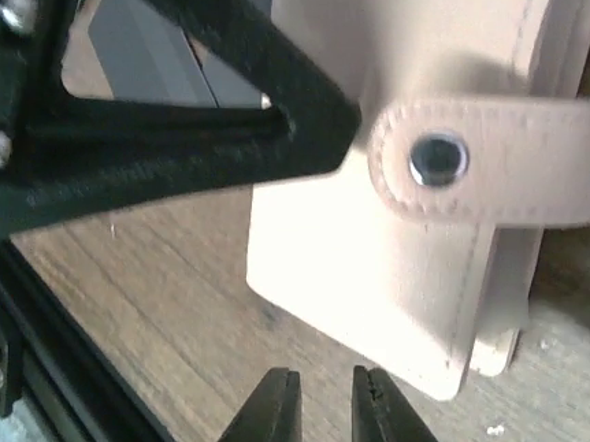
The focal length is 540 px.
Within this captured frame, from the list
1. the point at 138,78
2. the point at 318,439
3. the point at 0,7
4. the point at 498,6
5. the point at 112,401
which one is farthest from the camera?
the point at 112,401

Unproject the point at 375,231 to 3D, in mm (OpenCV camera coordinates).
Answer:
(18, 2, 117)

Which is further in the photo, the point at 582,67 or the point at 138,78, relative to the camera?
the point at 138,78

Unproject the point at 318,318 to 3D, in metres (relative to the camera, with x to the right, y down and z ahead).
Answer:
(0.006, 0.025, 0.137)

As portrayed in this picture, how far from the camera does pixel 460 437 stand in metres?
0.13

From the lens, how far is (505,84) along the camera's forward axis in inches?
3.64

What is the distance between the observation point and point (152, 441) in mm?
260

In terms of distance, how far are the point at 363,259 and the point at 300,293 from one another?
26 millimetres

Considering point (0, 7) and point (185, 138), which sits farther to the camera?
point (185, 138)

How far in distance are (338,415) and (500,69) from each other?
0.11 metres

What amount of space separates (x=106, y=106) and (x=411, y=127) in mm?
59

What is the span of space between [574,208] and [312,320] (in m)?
0.07

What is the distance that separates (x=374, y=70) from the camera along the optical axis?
0.11 metres

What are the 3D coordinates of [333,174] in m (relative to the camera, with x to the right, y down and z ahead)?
(0.008, -0.010, 0.113)

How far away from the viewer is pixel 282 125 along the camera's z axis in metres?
0.11

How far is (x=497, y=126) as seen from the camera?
0.289 feet

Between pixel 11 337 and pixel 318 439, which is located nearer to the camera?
pixel 318 439

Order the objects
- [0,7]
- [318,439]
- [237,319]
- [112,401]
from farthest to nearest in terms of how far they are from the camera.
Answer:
1. [112,401]
2. [237,319]
3. [318,439]
4. [0,7]

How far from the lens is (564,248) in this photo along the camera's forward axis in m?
0.11

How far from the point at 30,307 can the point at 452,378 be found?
0.30 m

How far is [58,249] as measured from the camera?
293 millimetres

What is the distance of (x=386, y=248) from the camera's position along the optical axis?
115mm

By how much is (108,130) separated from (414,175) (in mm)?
55
